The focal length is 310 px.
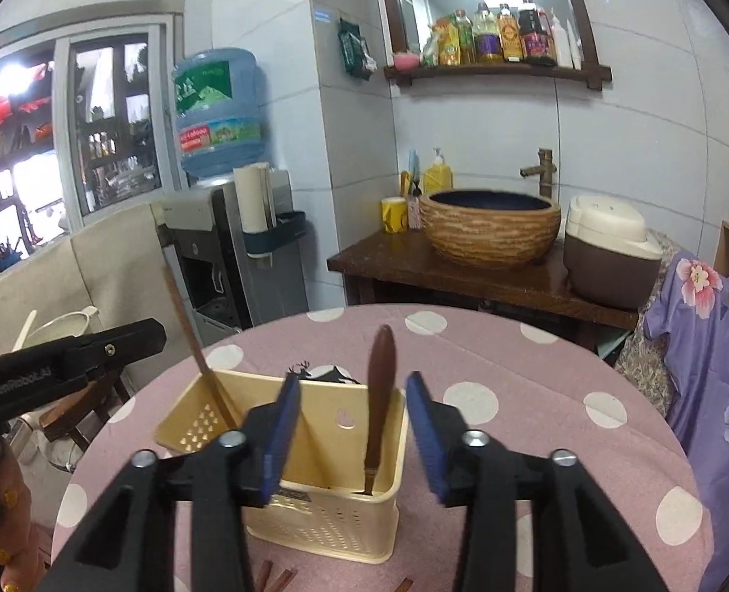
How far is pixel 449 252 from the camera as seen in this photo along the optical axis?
2.339ft

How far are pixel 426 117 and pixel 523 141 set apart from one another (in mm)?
351

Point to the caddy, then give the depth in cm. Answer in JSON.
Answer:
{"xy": [349, 519], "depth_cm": 13.0}

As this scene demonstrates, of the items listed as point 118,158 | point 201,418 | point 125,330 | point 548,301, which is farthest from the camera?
point 118,158

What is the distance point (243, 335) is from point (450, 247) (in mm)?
492

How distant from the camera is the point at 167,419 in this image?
15.0 cm

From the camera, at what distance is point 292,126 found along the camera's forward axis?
2.581ft

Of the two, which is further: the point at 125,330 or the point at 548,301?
the point at 548,301

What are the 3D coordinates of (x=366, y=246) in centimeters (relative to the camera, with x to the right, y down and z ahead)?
(0.6, -15.0, 92.3)

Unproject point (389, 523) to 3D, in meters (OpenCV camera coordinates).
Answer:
(0.017, 0.135, 0.147)

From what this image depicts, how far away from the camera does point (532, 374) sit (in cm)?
36.8

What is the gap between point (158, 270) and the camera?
87.0 cm

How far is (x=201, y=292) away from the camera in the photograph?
0.959 meters

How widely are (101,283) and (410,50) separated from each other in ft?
4.297

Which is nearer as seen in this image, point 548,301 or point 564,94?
point 548,301

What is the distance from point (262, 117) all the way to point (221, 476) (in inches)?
39.98

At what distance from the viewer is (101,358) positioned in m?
0.093

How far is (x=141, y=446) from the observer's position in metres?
0.288
